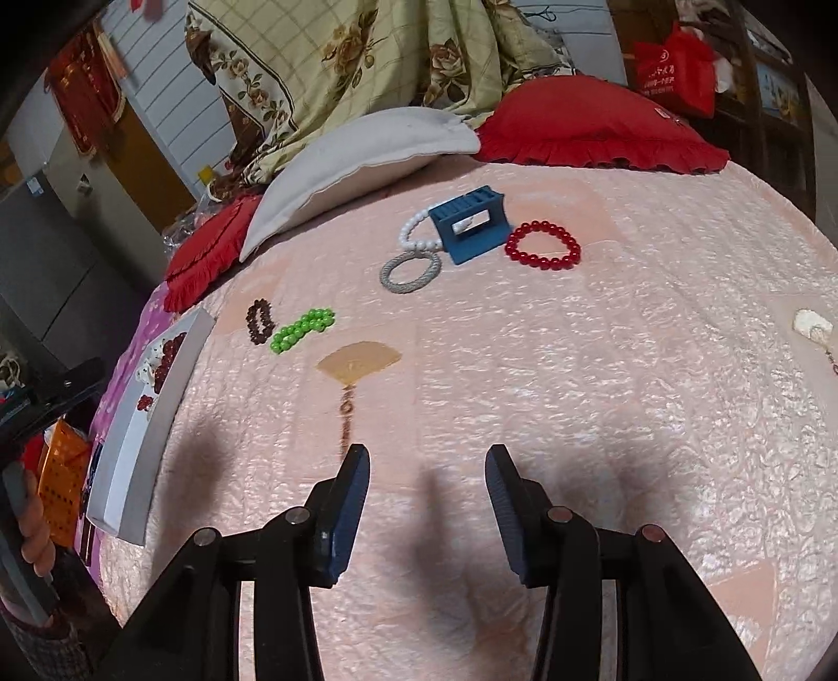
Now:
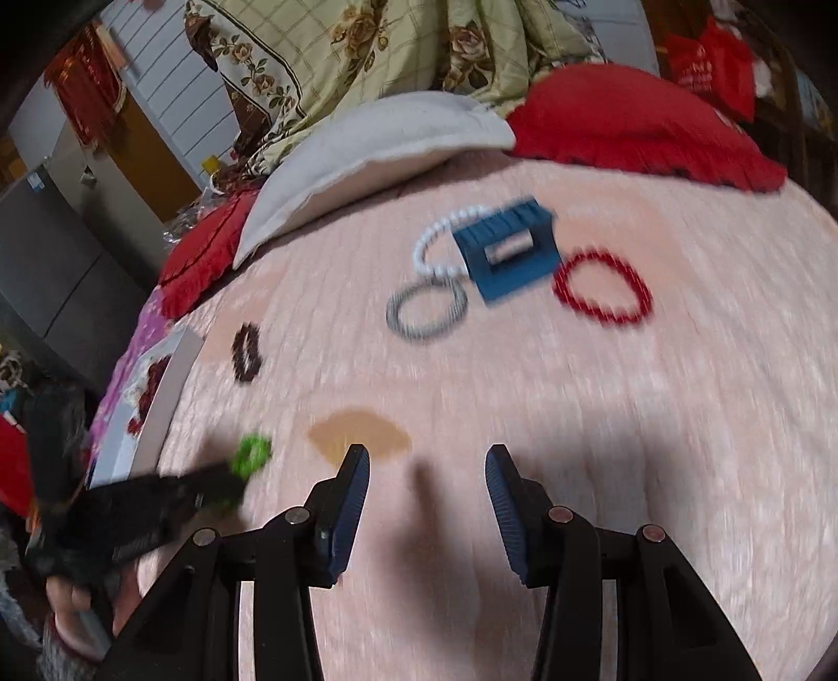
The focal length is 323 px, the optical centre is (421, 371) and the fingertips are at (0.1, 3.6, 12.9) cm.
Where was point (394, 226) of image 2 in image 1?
[383, 217]
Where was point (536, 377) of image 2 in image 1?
[493, 307]
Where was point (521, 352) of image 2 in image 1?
[482, 292]
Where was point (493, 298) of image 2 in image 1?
[461, 260]
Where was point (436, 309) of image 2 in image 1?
[418, 271]
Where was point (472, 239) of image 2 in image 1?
[442, 215]
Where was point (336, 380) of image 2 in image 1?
[341, 327]
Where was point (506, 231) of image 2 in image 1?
[466, 208]
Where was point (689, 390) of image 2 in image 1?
[611, 305]
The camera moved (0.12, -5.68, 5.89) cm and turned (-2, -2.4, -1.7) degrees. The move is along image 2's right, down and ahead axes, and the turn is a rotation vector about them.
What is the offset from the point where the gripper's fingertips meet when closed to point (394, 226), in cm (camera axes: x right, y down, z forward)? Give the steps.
Same point in image 1: (383, 217)
Lens distortion: too large to triangulate
Estimated depth ≈ 31.2 cm
Right of the camera ≈ -2.8 cm
Down from the camera ≈ -15.2 cm
From the fingertips = (right, down, depth) − fingertips = (-2.8, -15.2, 31.2) − (0.1, 3.6, 12.9) = (-2.9, -18.8, 18.3) cm
Between the fingers? no
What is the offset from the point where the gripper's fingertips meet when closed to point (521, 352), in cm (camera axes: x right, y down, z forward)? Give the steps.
Same point in image 1: (482, 292)
Lens distortion: small
Corrected for the turn = (482, 292) rotated by (2, 2.4, 1.7) degrees = (499, 281)
Shift in y = 281 − 352 = -71 px
Pixels from centre = 281 − 371 = -90 px
Depth = (focal length × move down − pixels from centre × move ahead) / shift = (323 × (-5.68) − (-90) × 5.89) / (-71) = (-1834.64 − (-530.1)) / (-71) = -1304.54 / (-71) = 18.4 cm
Right of the camera ≈ 5.9 cm
Down from the camera ≈ -1.1 cm
From the fingertips = (right, down, depth) − fingertips = (5.9, -1.1, 18.4) − (0.1, 3.6, 12.9) = (5.8, -4.7, 5.5) cm
Between the fingers? no
